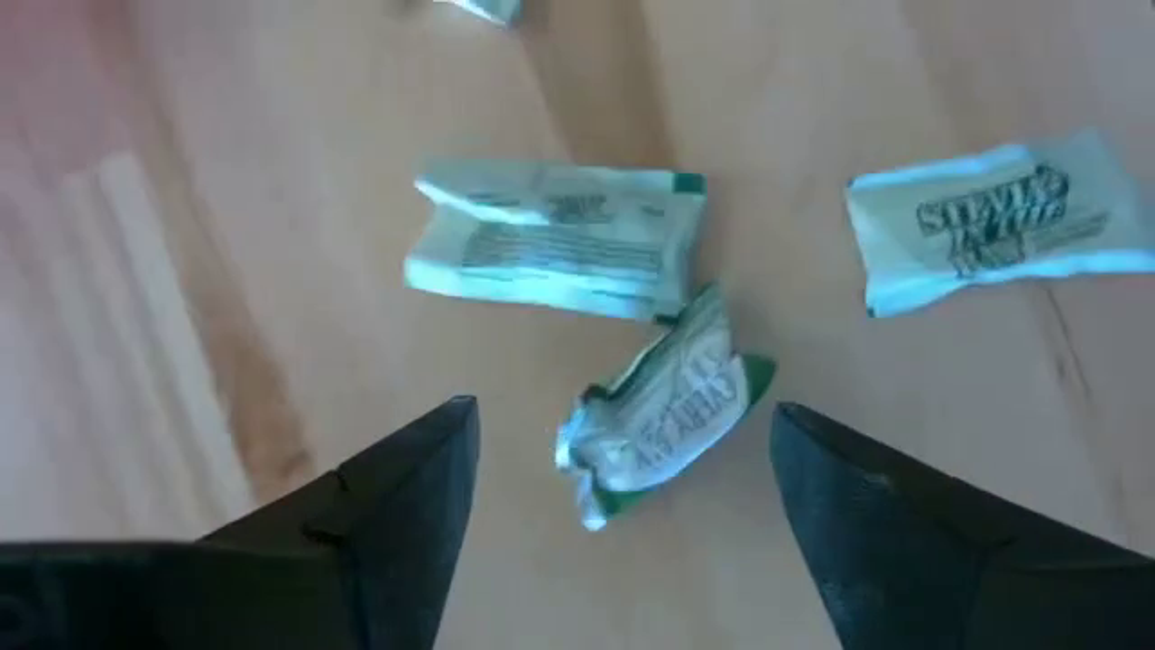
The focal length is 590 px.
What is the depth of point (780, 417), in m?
0.105
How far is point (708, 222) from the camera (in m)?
0.130
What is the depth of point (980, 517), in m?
0.065
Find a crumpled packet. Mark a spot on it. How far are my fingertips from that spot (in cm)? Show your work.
Where the fingertips would meet: at (636, 432), depth ≈ 11.0 cm
Crumpled packet: at (666, 407), depth ≈ 11.9 cm
Ahead = object depth - fingertip depth = 11.9 - 11.0 = 0.9 cm
Right of the fingertips ≈ 0.7 cm
Down from the fingertips ≈ -0.3 cm
Straight-line distance = √(ahead² + right² + down²) = √(0.9² + 0.7² + (-0.3)²) = 1.2 cm
